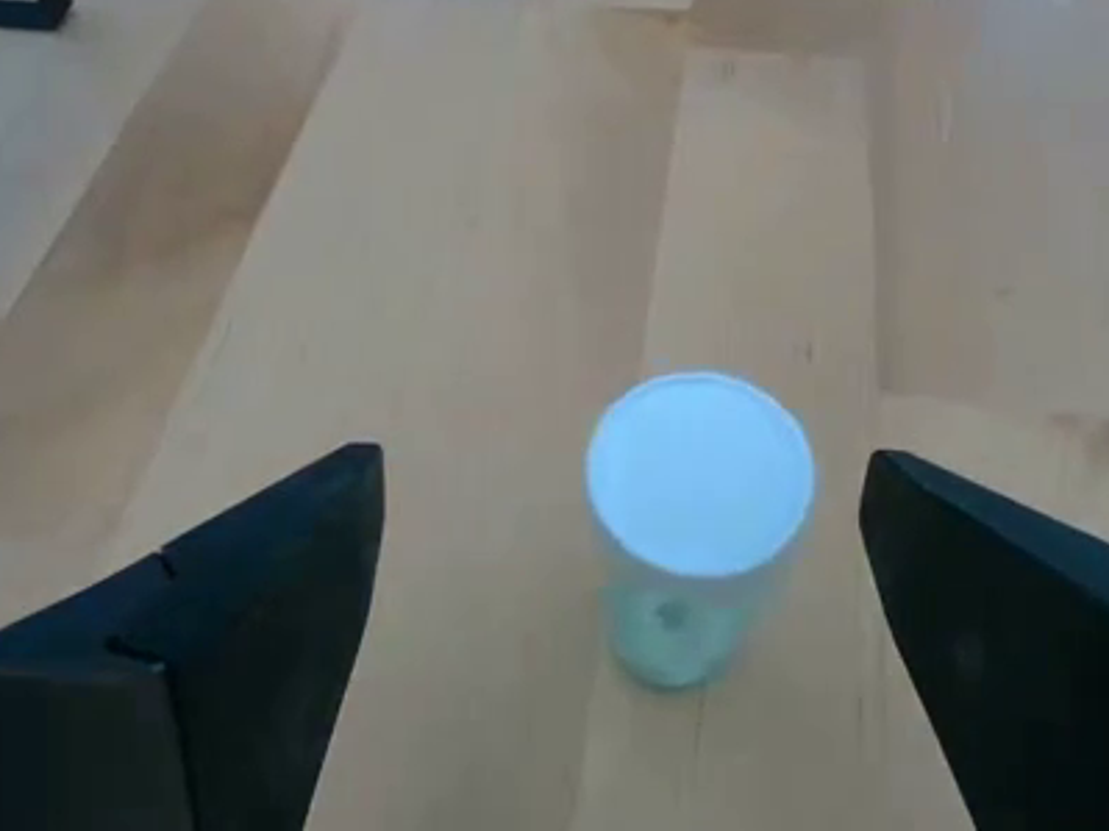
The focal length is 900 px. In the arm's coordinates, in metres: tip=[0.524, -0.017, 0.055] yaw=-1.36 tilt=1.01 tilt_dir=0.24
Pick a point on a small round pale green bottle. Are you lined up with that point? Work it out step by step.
Small round pale green bottle: pixel (693, 560)
Spot straight below the gripper: (627, 495)
Offset right in the picture ≈ 0.006 m
Offset up in the picture ≈ -0.010 m
Picture right, in the arm's axes = (cos(yaw), sin(yaw)) = (cos(-1.36), sin(-1.36)) = (0.209, -0.978)
Picture up, in the arm's axes = (-sin(yaw), cos(yaw)) = (0.978, 0.209)
Move = offset right × picture right + offset up × picture up = 0.006 × (0.209, -0.978) + (-0.010) × (0.978, 0.209) = (-0.009, -0.008) m
Target = tip + move = (0.524, -0.017) + (-0.009, -0.008) = (0.515, -0.025) m
Length of the move = √((-0.009)² + (-0.008)²) = 0.012 m
Lined up (within 0.02 m)? 0.012 < 0.02, so yes
